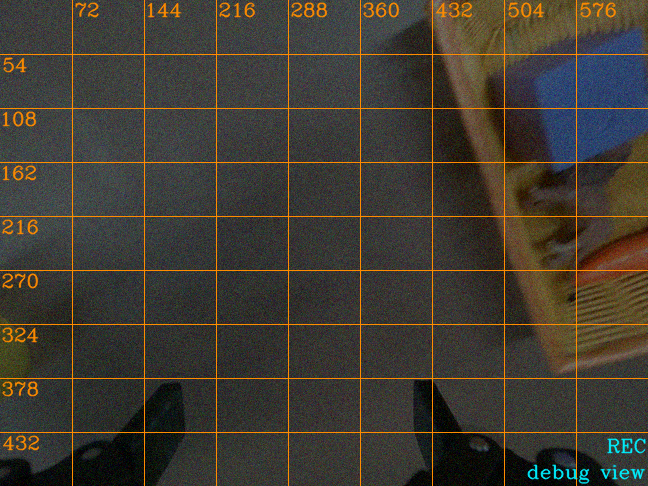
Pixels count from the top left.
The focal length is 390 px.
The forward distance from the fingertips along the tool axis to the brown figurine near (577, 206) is 0.129 m.
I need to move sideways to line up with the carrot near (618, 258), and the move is 0.245 m right.
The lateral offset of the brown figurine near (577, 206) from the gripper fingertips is 0.196 m right.
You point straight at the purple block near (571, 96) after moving 0.153 m right and 0.137 m up.
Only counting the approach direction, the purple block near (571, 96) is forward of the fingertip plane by 0.076 m.
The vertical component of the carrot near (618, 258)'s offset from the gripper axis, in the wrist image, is 0.031 m up.
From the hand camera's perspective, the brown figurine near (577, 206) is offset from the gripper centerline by 0.073 m up.
